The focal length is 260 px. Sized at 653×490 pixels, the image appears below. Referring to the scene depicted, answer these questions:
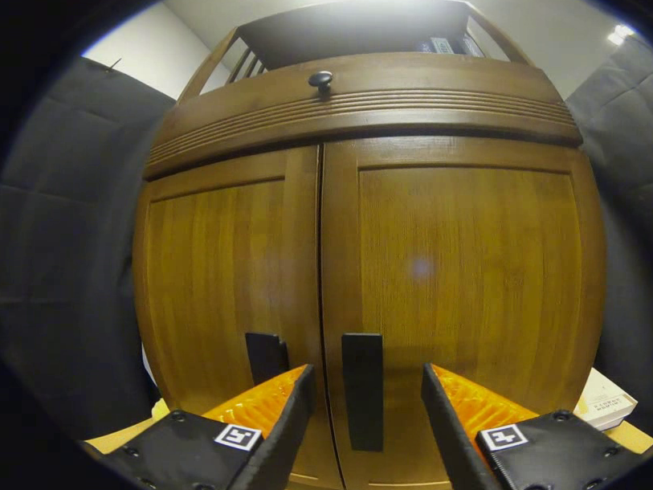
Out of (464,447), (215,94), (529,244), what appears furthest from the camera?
(215,94)

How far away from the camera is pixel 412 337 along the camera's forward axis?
0.613 ft

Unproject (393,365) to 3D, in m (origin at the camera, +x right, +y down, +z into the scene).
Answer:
(0.052, 0.114, 0.189)

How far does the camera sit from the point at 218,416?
0.271 feet

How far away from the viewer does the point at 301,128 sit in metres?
0.228

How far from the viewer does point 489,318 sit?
0.169 meters

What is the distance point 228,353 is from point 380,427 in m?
0.165

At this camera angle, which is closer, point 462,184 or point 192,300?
point 462,184

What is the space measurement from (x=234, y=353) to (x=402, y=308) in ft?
0.563

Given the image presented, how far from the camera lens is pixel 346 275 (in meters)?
0.207

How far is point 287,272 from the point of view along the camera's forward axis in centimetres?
22.0

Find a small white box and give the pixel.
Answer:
(606,402)

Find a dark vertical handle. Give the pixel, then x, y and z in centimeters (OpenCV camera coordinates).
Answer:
(363,389), at (2.4, 12.8, 17.2)

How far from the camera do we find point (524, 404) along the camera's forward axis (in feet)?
0.474

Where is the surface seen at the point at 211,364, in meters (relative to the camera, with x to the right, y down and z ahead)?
(-0.131, 0.141, 0.234)

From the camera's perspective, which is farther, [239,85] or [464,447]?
[239,85]

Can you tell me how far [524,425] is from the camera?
49 mm

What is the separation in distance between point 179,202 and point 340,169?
0.191m

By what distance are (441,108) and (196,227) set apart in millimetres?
280
